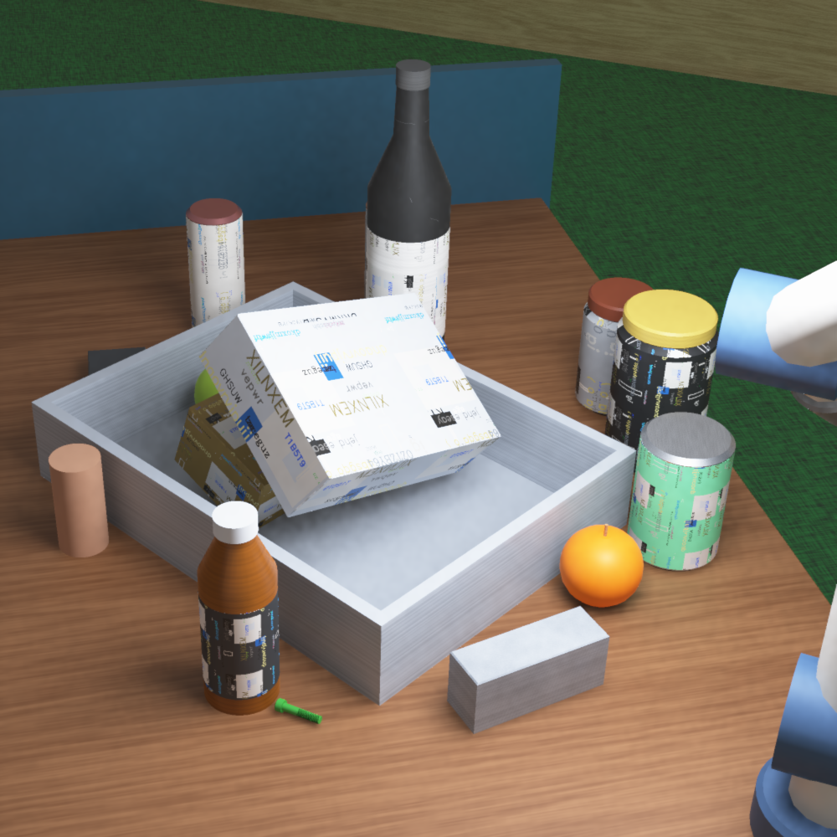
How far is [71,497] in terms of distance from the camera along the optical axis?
47.11 inches

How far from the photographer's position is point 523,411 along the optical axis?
1304 mm

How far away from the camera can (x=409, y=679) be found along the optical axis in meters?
1.12

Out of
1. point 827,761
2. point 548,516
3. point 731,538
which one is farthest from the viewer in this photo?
point 731,538

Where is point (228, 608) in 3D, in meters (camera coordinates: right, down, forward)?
(-0.127, 0.127, 1.034)

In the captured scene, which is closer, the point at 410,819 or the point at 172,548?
the point at 410,819

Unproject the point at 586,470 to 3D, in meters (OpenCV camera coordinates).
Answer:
(0.139, 0.043, 1.280)

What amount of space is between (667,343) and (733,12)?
2819 mm

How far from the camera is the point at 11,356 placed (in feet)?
4.86

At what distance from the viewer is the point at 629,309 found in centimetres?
130.0

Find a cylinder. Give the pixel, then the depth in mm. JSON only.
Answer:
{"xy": [79, 500], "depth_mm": 1199}

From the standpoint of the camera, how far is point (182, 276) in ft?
5.33

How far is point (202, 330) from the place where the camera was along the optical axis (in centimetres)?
138.6

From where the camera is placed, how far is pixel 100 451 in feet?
4.04

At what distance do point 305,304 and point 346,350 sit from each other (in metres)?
0.26

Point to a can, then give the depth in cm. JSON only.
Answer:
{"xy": [680, 490], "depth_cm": 119.0}

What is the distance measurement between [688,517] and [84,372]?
1.965ft

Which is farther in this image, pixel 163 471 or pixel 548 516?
pixel 163 471

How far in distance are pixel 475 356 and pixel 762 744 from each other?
54.7 cm
